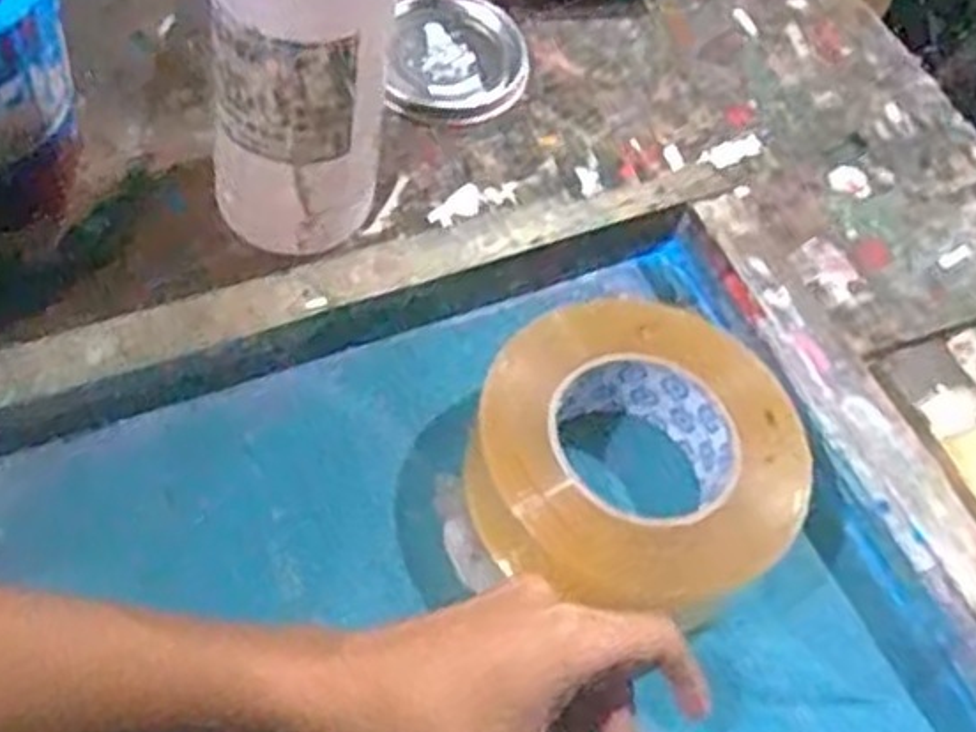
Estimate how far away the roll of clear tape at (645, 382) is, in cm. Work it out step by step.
Edge pixels: (462, 466), (813, 466)
Real size ≈ 15.5 cm
Size in pixels = 813 − 462 = 351 px
Focal length ≈ 1220 px
Depth = focal length × real size ÷ size in pixels = 1220 × 15.5 ÷ 351 = 53.9 cm
